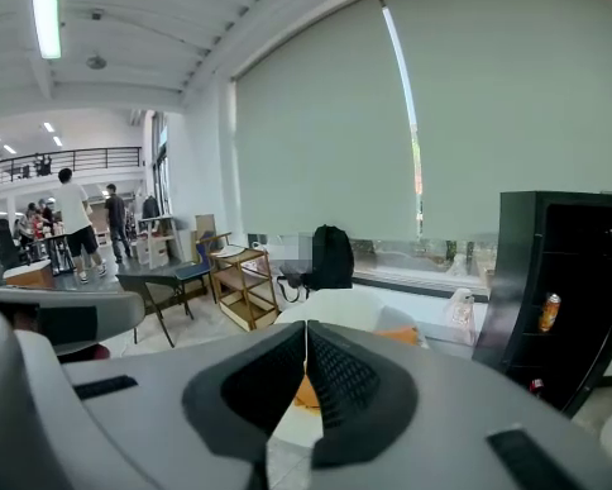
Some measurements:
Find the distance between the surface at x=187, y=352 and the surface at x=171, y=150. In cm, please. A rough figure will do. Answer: Straight-line distance, the surface at x=187, y=352 to the surface at x=171, y=150: 381 cm.
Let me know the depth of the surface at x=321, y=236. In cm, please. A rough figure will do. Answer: The estimated depth of the surface at x=321, y=236 from the camera is 131 cm.
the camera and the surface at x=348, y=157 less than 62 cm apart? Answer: No
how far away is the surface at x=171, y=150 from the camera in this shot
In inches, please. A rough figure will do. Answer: In this image, the depth of the surface at x=171, y=150 is roughly 104 in.
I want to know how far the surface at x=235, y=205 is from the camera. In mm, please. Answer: The surface at x=235, y=205 sits 1937 mm from the camera.
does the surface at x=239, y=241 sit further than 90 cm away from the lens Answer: Yes
